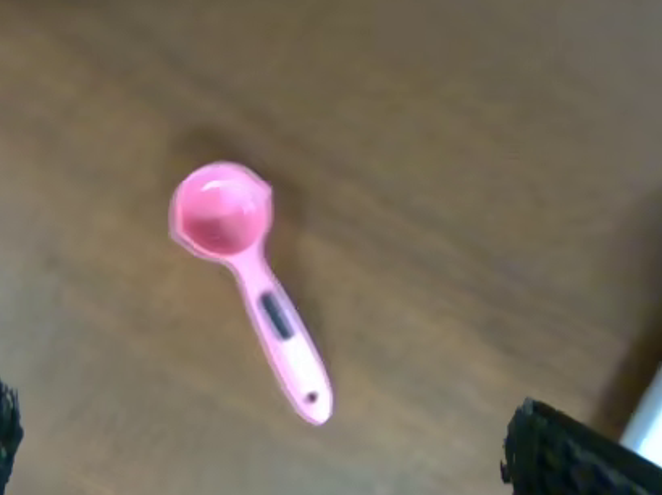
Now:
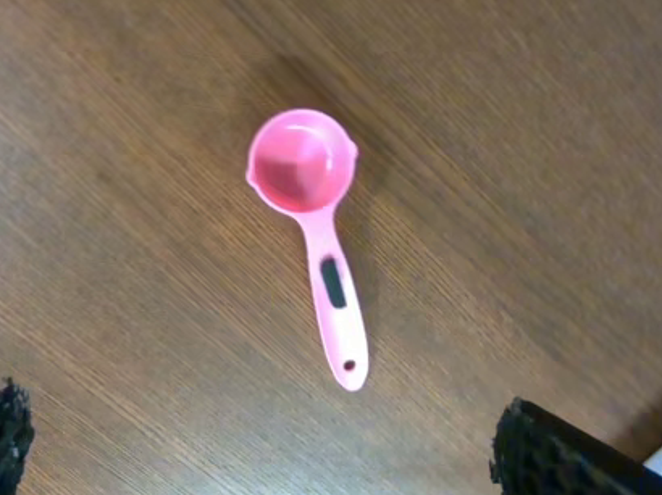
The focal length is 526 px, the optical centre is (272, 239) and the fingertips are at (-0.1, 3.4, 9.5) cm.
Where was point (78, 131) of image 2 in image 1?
[19, 226]
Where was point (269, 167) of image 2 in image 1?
[195, 222]
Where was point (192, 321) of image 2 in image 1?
[153, 384]
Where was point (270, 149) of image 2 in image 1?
[193, 207]
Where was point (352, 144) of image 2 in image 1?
[265, 186]
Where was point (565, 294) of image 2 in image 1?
[498, 289]
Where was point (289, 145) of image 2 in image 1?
[210, 202]
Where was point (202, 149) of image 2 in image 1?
[135, 222]
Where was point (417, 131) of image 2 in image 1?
[324, 171]
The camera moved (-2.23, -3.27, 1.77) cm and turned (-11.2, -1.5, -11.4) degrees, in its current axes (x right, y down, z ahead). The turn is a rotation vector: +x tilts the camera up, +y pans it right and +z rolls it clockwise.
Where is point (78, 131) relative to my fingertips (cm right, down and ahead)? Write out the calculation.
Match in image 1: (19, 226)
Lens distortion: small
Corrected for the turn = (19, 226) rotated by (11.2, 1.5, 11.4) degrees = (46, 73)
Shift in y = 73 - 131 = -58 px
Pixels from centre = 73 - 239 = -166 px
Depth = (focal length · move down - pixels from centre · move ahead) / shift = (526 · (-3.27) - (-166) · 1.77) / (-58) = (-1720.02 - (-293.82)) / (-58) = -1426.2 / (-58) = 24.6 cm
Right of the camera = (x - centre x) · depth / focal length = (78 - 272) · 24.6 / 526 = -9.1 cm
Down from the camera = (y - centre y) · depth / focal length = (131 - 239) · 24.6 / 526 = -5.1 cm
From the fingertips = (right, down, depth) - fingertips = (-9.1, -5.1, 24.6) - (-0.1, 3.4, 9.5) = (-9.0, -8.5, 15.1) cm
Would the fingertips close on that exact spot? no
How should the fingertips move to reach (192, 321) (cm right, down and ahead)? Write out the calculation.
Match in image 1: (153, 384)
Lens distortion: small
Corrected for the turn = (153, 384) rotated by (11.2, 1.5, 11.4) degrees = (155, 254)
Shift in y = 254 - 321 = -67 px
Pixels from centre = 254 - 239 = 15 px
Depth = (focal length · move down - pixels from centre · move ahead) / shift = (526 · (-3.27) - 15 · 1.77) / (-67) = (-1720.02 - 26.55) / (-67) = -1746.57 / (-67) = 26.1 cm
Right of the camera = (x - centre x) · depth / focal length = (192 - 272) · 26.1 / 526 = -4.0 cm
Down from the camera = (y - centre y) · depth / focal length = (321 - 239) · 26.1 / 526 = 4.1 cm
From the fingertips = (right, down, depth) - fingertips = (-4.0, 4.1, 26.1) - (-0.1, 3.4, 9.5) = (-3.9, 0.7, 16.6) cm
Would the fingertips close on that exact spot? no
